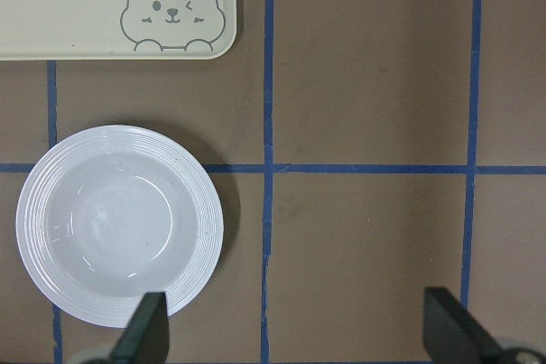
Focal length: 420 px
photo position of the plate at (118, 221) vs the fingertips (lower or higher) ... higher
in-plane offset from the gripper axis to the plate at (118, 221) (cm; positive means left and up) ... [17.7, -6.3]
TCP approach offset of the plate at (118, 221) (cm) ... 31.5
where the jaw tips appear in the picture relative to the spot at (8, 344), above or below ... above
